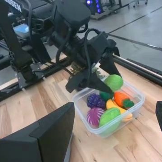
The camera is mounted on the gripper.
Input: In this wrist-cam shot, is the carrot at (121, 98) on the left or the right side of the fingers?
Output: right
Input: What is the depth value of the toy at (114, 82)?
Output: 14 inches
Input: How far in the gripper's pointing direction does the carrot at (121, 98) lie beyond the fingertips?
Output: 12 inches
